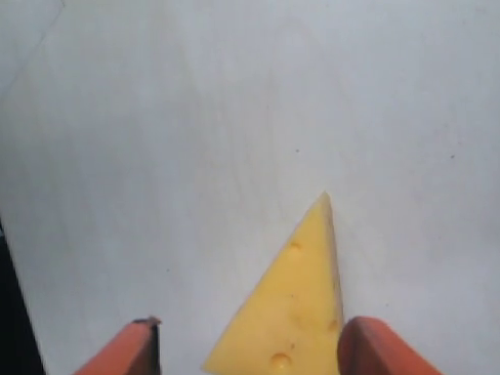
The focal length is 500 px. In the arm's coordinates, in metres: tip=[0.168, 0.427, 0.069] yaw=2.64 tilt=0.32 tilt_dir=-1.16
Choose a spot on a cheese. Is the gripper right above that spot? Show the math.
Cheese: at (291, 315)
Where the gripper would land: (287, 299)
Offset right in the image ≈ 0.001 m
Offset up in the image ≈ -0.005 m
Image right, in the arm's axes = (cos(yaw), sin(yaw)) = (cos(2.64), sin(2.64)) = (-0.877, 0.481)
Image up, in the arm's axes = (-sin(yaw), cos(yaw)) = (-0.481, -0.877)
Move = offset right × image right + offset up × image up = 0.001 × (-0.877, 0.481) + (-0.005) × (-0.481, -0.877) = (0.002, 0.005) m
Target = tip + move = (0.168, 0.427) + (0.002, 0.005) = (0.170, 0.432) m
Length of the move = √(0.002² + 0.005²) = 0.005 m
Lined up (within 0.02 m)? 0.005 < 0.02, so yes
